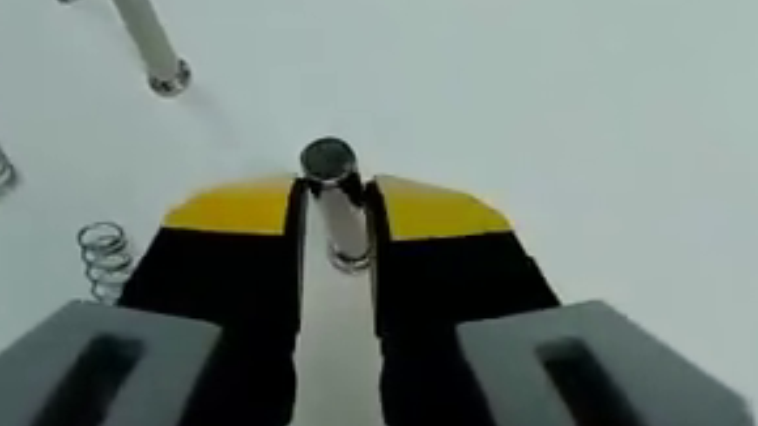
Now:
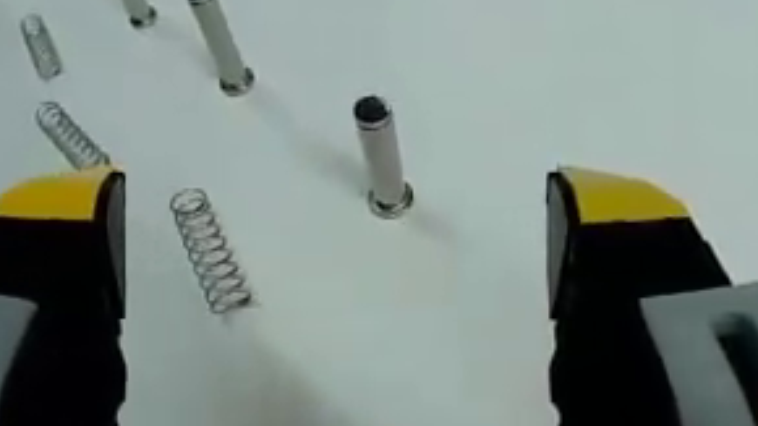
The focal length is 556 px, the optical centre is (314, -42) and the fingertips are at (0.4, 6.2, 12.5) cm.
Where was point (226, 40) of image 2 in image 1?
[150, 25]
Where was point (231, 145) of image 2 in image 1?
[155, 157]
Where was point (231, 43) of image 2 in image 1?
[157, 27]
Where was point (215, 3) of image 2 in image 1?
out of view
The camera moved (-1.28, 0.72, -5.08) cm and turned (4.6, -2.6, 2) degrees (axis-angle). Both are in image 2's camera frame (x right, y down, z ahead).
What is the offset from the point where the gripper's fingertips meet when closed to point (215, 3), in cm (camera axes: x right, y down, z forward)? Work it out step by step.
Match in image 1: out of view, so can't triangulate
Depth ≈ 24.1 cm
Right of the camera = (x − centre x) × depth ÷ focal length = (215 − 314) × 24.1 ÷ 556 = -4.3 cm
Down from the camera = (y − centre y) × depth ÷ focal length = (3 − (-42)) × 24.1 ÷ 556 = 2.0 cm
From the fingertips = (right, down, depth) − fingertips = (-4.3, 2.0, 24.1) − (0.4, 6.2, 12.5) = (-4.7, -4.2, 11.6) cm
Between the fingers? no
